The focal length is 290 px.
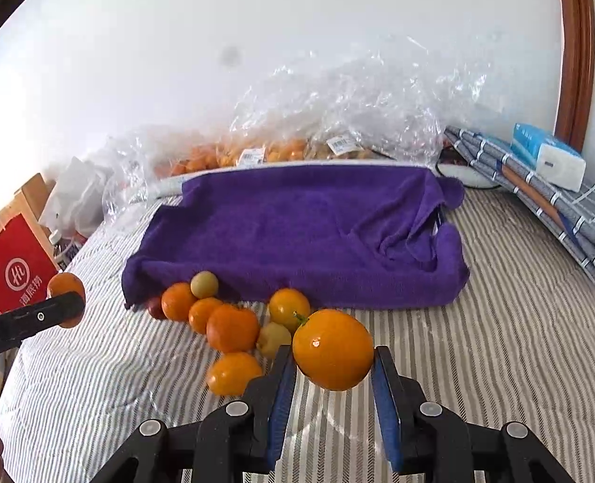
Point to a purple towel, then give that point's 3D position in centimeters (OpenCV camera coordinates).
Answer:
[304, 228], at (0.8, -1.5, 33.6)

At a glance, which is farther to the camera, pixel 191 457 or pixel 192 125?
pixel 192 125

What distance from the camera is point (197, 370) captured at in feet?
0.720

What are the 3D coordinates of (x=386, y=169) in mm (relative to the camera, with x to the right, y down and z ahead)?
(115, -97, 365)

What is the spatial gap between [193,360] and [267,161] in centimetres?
34.3

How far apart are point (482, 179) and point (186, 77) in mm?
585

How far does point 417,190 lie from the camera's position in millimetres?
340

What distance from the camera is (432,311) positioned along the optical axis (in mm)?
224

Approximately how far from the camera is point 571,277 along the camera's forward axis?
0.212m

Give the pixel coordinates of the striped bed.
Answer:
(516,336)

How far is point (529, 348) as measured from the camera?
17.1 centimetres

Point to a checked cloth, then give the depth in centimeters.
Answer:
(578, 223), 20.7 centimeters

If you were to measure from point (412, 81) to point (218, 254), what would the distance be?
34.9 centimetres

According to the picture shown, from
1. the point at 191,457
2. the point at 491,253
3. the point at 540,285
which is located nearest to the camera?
the point at 191,457

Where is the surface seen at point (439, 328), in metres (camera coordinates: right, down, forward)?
(0.115, 0.069, 0.208)

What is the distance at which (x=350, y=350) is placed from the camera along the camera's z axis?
0.105 meters

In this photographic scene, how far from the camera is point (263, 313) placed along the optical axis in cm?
25.5

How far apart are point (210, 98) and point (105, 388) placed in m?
0.541

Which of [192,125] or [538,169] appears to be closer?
[538,169]

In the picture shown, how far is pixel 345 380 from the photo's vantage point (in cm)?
10.3
